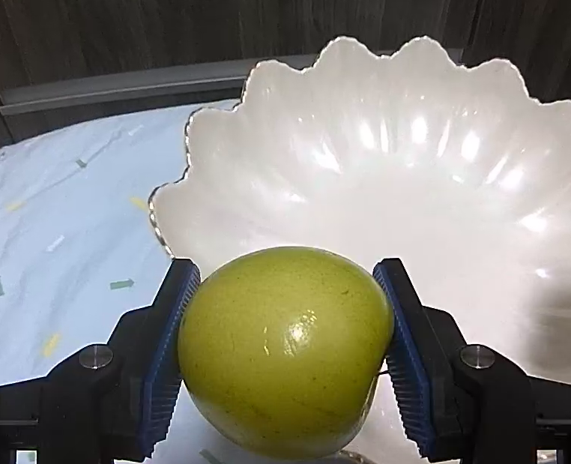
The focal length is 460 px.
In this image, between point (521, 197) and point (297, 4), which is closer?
point (521, 197)

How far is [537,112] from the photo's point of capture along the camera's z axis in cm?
27.9

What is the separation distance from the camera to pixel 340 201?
30.3 cm

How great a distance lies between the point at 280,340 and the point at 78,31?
458mm

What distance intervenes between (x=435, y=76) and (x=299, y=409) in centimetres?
28.7

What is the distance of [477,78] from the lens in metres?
0.298

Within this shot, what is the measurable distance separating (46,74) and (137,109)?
4.66 inches

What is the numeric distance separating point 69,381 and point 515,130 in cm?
31.2

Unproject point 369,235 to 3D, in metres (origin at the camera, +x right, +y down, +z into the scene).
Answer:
(0.053, 0.003, 0.287)

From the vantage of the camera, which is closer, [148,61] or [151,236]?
[151,236]

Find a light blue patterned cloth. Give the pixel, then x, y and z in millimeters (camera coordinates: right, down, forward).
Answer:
(28, 243), at (-175, 14, 282)

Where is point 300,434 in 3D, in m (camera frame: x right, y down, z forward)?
(0.003, 0.039, 0.083)

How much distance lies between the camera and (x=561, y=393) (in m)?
0.072

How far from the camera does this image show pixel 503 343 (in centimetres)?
23.8

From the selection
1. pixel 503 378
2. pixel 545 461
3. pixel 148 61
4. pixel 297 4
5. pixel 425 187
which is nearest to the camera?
pixel 503 378

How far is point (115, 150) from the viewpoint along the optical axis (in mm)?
333

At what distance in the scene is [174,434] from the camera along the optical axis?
0.725 ft

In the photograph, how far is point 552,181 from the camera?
0.907 ft
